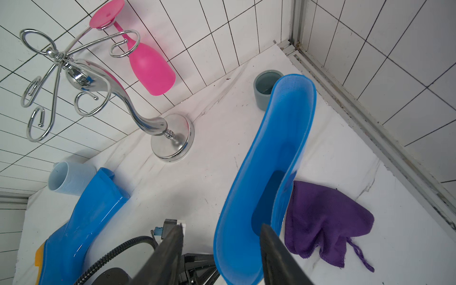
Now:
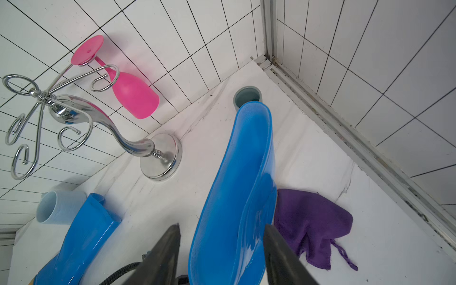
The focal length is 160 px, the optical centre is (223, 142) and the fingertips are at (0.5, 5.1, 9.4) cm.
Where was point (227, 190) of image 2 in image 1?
[255, 174]
